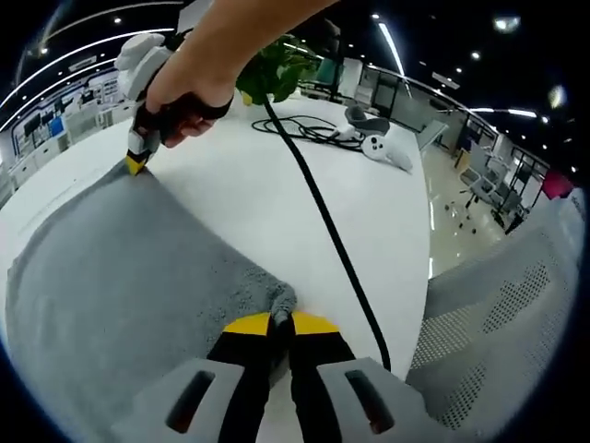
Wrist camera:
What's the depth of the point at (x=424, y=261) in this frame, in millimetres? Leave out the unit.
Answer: 193
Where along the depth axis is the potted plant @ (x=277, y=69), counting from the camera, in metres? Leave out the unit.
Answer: 0.406
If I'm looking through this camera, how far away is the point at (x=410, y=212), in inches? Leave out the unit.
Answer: 10.6
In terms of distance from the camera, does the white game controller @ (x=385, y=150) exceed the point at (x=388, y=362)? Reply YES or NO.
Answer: YES
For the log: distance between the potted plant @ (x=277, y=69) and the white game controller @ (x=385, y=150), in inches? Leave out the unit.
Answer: 14.1
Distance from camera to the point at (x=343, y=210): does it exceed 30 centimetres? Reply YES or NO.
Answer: NO
